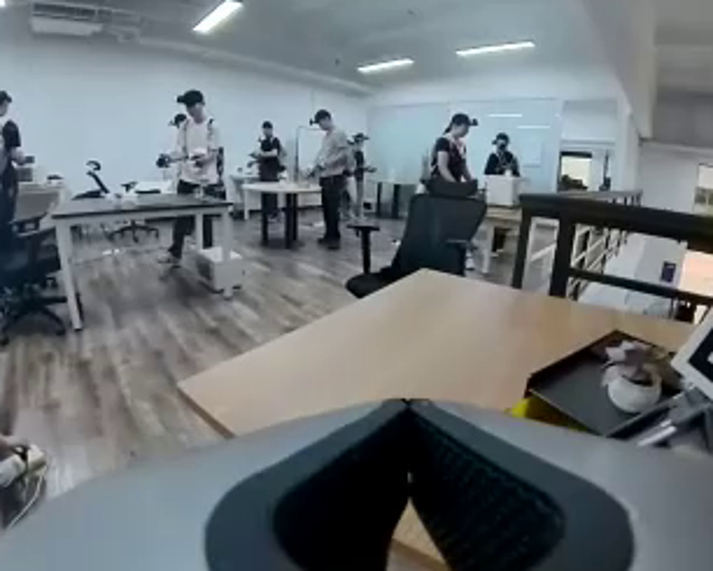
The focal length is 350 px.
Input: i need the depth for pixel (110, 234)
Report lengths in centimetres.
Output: 466.8
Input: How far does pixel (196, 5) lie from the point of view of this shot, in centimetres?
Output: 430.3
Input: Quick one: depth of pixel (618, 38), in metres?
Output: 1.724
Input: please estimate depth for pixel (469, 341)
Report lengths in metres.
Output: 0.678
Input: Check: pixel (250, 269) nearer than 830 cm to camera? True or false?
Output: True
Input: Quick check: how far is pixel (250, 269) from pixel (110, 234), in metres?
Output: 2.753
